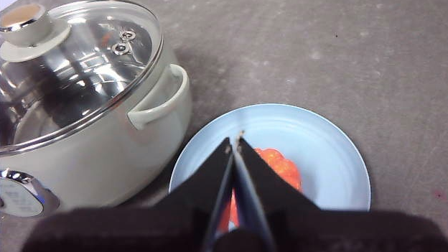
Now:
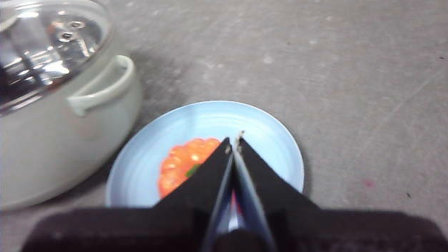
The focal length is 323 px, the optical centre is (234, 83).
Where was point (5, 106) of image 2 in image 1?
[69, 126]
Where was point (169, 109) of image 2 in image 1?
[218, 112]
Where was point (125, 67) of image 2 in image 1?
[178, 76]
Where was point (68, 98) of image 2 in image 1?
[128, 113]
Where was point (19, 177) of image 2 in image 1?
[83, 191]
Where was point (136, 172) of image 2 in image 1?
hidden
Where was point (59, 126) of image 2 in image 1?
[120, 141]
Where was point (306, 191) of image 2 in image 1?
[372, 203]
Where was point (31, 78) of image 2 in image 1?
[82, 82]
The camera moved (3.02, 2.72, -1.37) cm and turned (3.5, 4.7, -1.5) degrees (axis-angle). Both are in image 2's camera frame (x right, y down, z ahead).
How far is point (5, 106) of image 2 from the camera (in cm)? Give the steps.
In image 1: (69, 126)
Lens distortion: small
Without the rotation = (69, 126) rotated by (-3.5, -4.7, 1.5) degrees = (31, 144)
Disparity in y = 144 - 106 = 38 px
Pixels from centre = 144 - 83 = 61 px
Depth = (focal length · move down - pixels from centre · move ahead) / disparity = (323 · 2.72 - 61 · (-1.37)) / 38 = (878.56 - (-83.57)) / 38 = 962.13 / 38 = 25.3 cm
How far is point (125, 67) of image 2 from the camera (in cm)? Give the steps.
In image 1: (178, 76)
Lens distortion: small
Without the rotation = (178, 76) rotated by (-3.5, -4.7, 1.5) degrees = (150, 94)
Disparity in y = 94 - 67 = 27 px
Pixels from centre = 94 - 83 = 11 px
Depth = (focal length · move down - pixels from centre · move ahead) / disparity = (323 · 2.72 - 11 · (-1.37)) / 27 = (878.56 - (-15.07)) / 27 = 893.63 / 27 = 33.1 cm
